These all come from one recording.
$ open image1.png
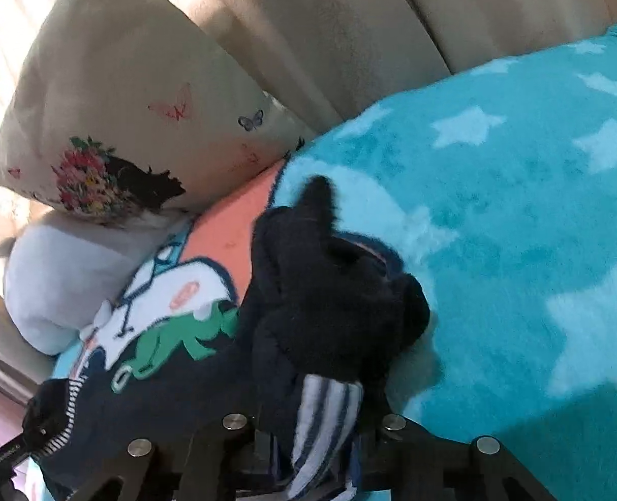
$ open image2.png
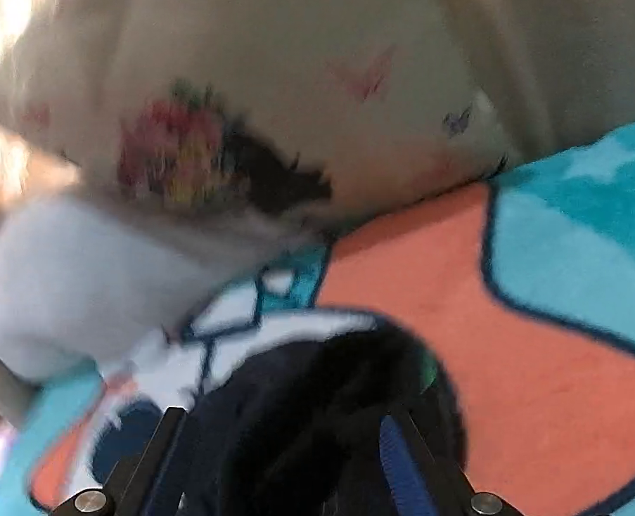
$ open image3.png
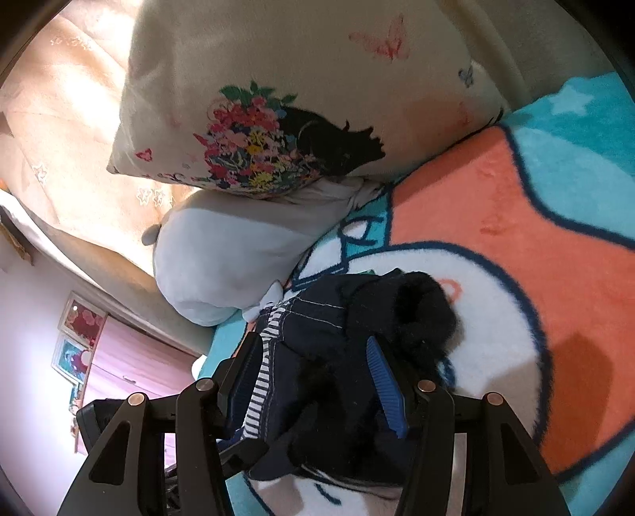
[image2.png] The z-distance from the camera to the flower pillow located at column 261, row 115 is 25.1 centimetres.
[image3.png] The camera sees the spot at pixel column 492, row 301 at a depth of 10.9 centimetres.
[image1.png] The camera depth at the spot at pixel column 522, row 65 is 20.5 centimetres.
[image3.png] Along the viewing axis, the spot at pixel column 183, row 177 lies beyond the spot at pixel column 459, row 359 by 11.8 centimetres.
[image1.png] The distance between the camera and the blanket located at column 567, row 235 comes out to 10.0 centimetres.
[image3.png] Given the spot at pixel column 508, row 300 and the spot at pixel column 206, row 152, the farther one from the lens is the spot at pixel column 206, row 152.
